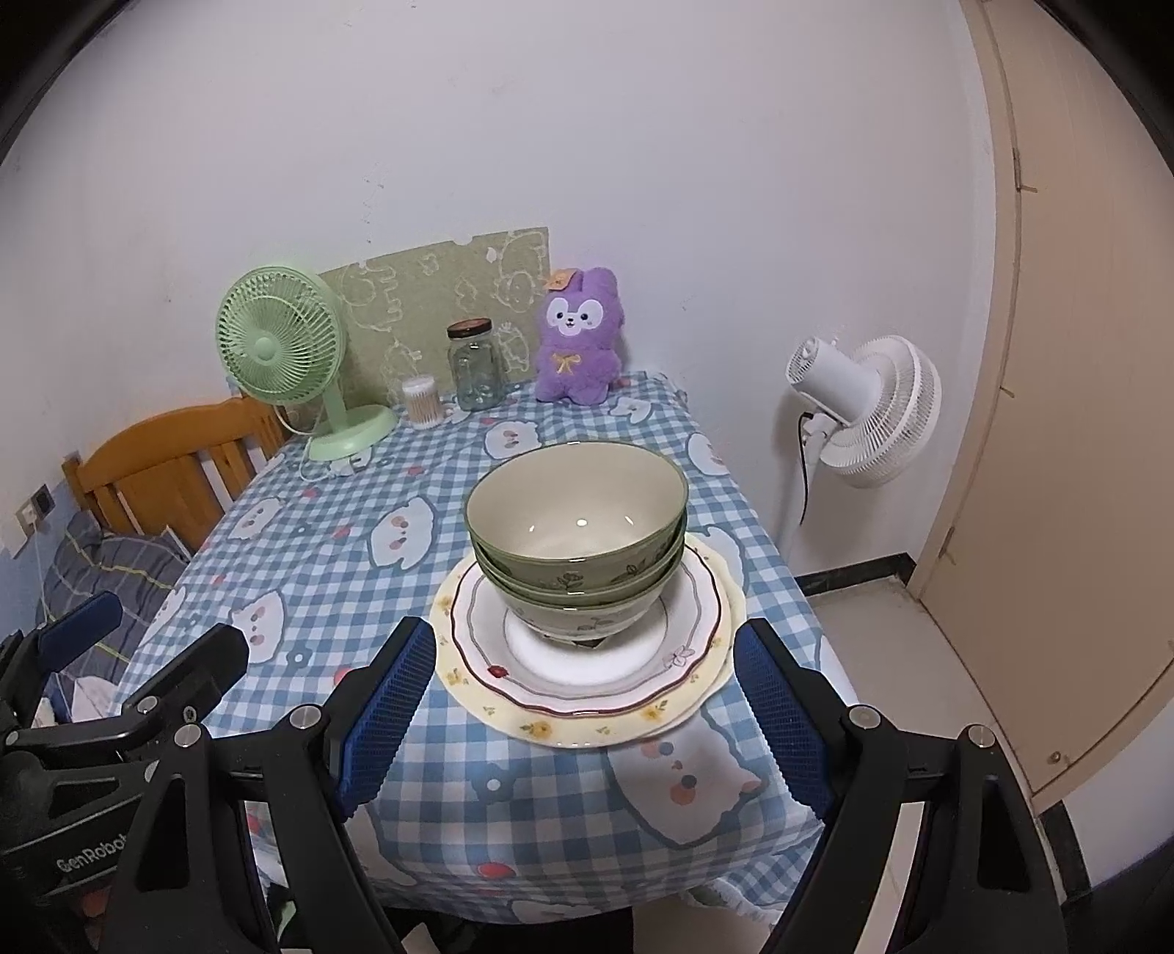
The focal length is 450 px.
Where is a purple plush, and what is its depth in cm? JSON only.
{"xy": [580, 319], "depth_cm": 64.4}
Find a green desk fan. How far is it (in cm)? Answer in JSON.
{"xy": [279, 326], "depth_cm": 46.4}
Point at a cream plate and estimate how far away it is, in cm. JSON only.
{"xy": [621, 690], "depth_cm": 23.8}
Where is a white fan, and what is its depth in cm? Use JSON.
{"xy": [878, 398], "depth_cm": 62.6}
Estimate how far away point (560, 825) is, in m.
0.21
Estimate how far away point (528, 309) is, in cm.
71.6
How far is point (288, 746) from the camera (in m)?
0.06
